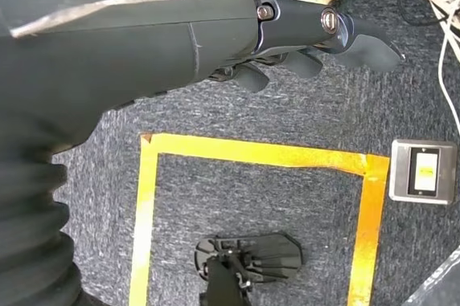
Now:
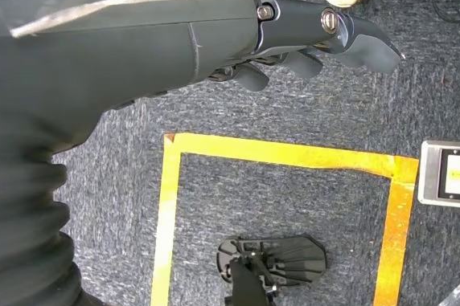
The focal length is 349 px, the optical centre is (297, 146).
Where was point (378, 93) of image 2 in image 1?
[350, 94]
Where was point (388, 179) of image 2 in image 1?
[361, 177]
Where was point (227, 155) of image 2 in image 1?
[204, 155]
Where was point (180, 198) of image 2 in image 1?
[158, 198]
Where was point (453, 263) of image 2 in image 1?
[423, 257]
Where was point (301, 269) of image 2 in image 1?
[278, 266]
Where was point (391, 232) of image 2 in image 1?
[364, 228]
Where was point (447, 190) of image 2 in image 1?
[416, 187]
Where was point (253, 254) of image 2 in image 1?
[230, 252]
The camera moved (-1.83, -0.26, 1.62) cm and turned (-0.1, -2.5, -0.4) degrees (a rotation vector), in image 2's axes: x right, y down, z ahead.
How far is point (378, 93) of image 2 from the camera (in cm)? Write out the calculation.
Match in image 1: (350, 94)
Lens distortion: small
Corrected for the turn = (350, 94) rotated by (0.1, 2.5, 0.4) degrees = (366, 93)
Parallax in x = 366 − 378 = -12 px
Pixels from centre = 366 − 297 = 69 px
Depth = (focal length × move right − pixels from centre × move ahead) / parallax = (349 × (-1.83) − 69 × 1.62) / (-12) = (-638.67 − 111.78) / (-12) = -750.45 / (-12) = 62.5 cm
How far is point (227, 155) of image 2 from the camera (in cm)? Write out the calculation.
Match in image 1: (204, 155)
Lens distortion: small
Corrected for the turn = (204, 155) rotated by (0.1, 2.5, 0.4) degrees = (220, 154)
Parallax in x = 220 − 227 = -7 px, too small to triangulate
Depth by eye ≈ 69.6 cm
